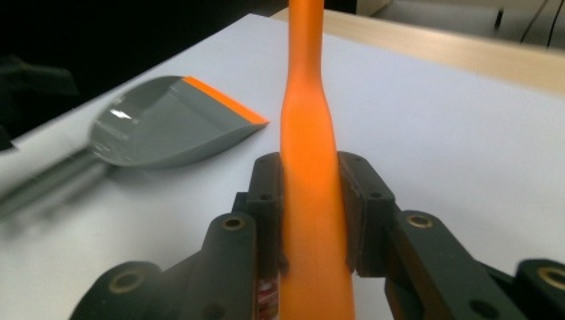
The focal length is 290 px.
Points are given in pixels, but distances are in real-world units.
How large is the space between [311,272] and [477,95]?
268mm

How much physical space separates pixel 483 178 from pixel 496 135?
47mm

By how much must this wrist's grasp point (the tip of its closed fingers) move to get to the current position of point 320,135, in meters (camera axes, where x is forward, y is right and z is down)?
(-0.020, 0.003, -0.014)

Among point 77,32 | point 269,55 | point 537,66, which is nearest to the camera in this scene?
point 537,66

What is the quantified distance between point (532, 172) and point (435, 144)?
0.065m

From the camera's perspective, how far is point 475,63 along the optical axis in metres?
0.322

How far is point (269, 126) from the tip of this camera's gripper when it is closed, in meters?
0.195

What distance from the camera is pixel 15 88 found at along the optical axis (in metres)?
0.271

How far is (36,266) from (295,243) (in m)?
0.278

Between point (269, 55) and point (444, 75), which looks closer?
point (444, 75)

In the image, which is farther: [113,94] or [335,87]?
[113,94]

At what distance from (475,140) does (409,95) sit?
7.8 cm

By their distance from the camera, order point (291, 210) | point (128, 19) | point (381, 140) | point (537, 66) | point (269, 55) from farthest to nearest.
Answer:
point (128, 19) → point (269, 55) → point (537, 66) → point (381, 140) → point (291, 210)

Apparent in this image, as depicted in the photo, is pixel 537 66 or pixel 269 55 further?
pixel 269 55

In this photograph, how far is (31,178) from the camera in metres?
0.269

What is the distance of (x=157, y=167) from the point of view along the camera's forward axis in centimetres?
28.0

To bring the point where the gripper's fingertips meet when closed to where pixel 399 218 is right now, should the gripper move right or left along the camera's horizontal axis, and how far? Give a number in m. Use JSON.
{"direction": "right", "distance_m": 0.020}

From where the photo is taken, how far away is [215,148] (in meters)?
0.282

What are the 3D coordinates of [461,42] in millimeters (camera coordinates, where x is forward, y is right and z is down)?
(358, 224, -146)

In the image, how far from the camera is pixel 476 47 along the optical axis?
34.4 cm

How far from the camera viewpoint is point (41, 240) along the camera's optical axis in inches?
10.41

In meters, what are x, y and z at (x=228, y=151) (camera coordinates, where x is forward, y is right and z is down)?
(0.289, -0.053, -0.008)

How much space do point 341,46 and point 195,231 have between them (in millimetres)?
292

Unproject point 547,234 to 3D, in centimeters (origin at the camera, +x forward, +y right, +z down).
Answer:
(17.5, 16.1, 4.5)

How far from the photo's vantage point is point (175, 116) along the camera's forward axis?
0.349 meters

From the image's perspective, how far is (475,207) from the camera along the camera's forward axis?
0.642 ft

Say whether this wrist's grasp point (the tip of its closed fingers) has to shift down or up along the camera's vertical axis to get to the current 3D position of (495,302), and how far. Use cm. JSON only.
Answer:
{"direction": "down", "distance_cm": 1.6}
